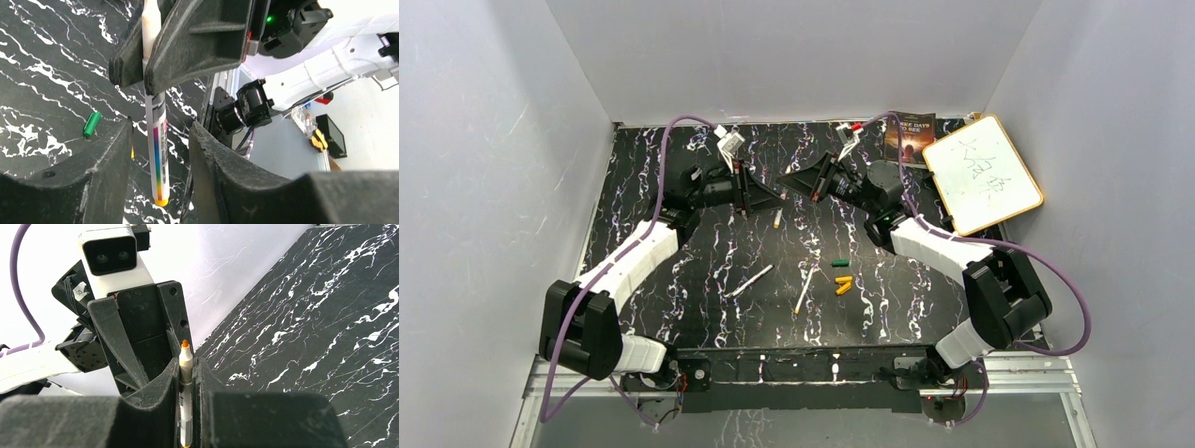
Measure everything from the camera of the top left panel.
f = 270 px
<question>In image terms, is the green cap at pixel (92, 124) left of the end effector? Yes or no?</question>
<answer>Yes</answer>
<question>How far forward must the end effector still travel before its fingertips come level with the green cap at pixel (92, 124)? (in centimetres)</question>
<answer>For the fingertips to be even with the green cap at pixel (92, 124), the arm must advance 14.1 cm.</answer>
